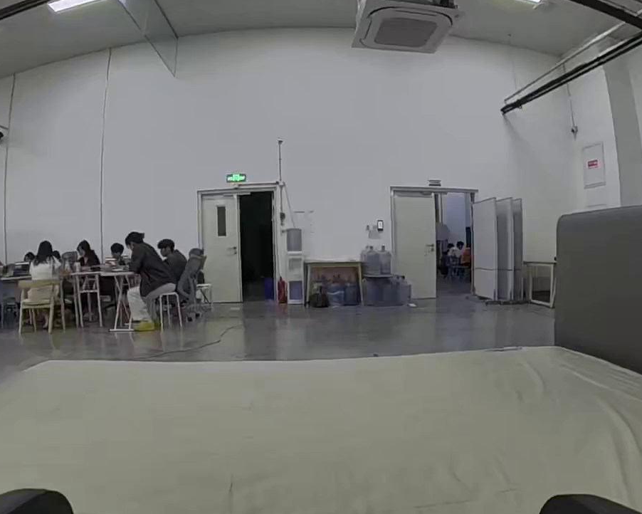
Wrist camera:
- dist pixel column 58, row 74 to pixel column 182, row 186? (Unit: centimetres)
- 398.4 centimetres
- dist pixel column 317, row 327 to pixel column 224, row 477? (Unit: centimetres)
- 451.6 centimetres
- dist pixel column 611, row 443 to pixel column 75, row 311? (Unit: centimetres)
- 590.9 centimetres
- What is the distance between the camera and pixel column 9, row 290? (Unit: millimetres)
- 4792 millimetres
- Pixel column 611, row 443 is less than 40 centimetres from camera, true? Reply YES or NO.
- NO
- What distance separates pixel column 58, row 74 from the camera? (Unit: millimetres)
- 6929 millimetres
